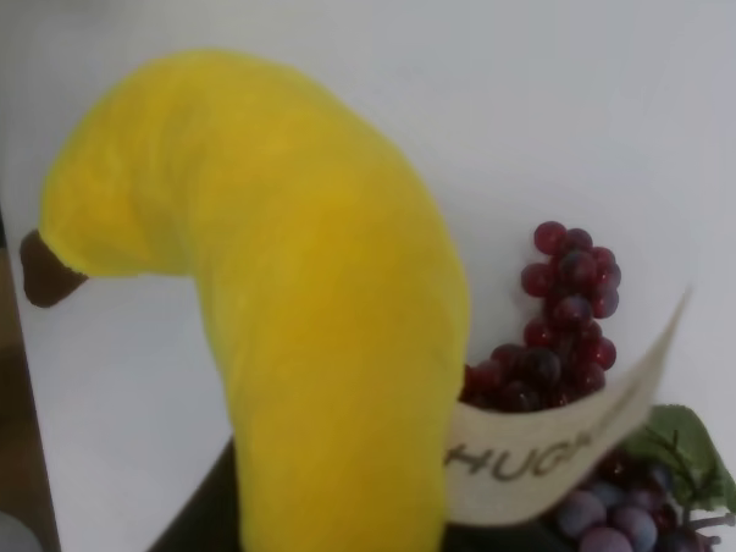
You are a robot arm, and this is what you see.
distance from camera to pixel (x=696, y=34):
38.9 cm
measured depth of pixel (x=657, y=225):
37.3 cm
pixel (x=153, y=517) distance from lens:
34.3 cm
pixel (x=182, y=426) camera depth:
36.5 cm
